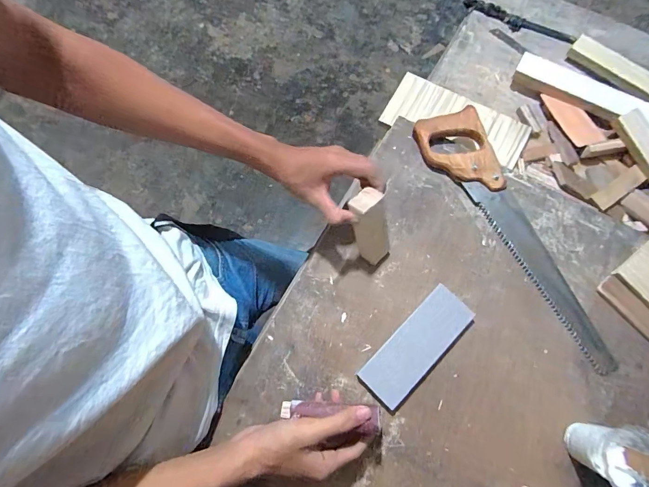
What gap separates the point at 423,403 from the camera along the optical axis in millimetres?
483

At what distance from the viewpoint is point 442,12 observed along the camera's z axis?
1.700 meters

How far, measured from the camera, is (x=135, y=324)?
32.4cm

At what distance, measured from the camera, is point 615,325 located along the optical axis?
50.2 cm

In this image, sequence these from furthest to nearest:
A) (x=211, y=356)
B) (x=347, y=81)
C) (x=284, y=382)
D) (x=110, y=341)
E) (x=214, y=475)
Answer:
(x=347, y=81), (x=284, y=382), (x=211, y=356), (x=214, y=475), (x=110, y=341)

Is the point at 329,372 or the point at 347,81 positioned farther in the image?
the point at 347,81

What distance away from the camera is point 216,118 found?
429mm

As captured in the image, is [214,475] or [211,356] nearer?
[214,475]

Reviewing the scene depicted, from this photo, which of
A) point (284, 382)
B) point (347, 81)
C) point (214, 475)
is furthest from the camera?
point (347, 81)

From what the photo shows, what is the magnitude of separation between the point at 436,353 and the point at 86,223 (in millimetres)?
425

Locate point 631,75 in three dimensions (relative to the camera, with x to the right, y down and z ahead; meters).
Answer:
(0.528, -0.289, 0.623)

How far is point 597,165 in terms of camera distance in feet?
2.005

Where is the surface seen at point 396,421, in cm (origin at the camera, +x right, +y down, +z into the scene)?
(9.5, 23.1, 47.9)

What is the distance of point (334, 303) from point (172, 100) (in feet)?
1.066

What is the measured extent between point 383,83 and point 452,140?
118.6 centimetres

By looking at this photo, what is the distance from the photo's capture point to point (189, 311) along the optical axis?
37.7 cm

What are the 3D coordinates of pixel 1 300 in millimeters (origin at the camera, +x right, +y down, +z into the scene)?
(-186, 33, 213)

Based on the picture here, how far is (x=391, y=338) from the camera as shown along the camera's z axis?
1.641ft

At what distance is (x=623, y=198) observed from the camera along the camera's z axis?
577mm

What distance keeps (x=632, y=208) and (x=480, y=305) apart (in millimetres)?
309

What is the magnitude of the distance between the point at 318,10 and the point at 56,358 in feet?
6.382

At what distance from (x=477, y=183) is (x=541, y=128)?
0.669 ft

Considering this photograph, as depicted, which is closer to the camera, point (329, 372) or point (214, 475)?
point (214, 475)
